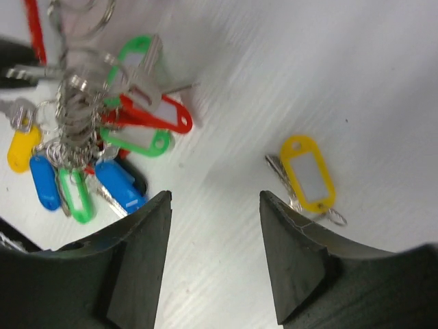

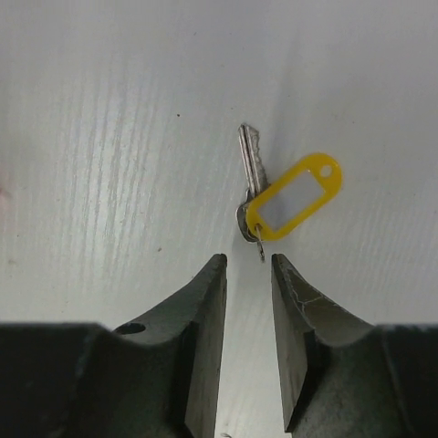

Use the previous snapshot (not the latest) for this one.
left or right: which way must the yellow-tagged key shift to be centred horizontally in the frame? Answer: left
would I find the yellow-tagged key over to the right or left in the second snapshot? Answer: right
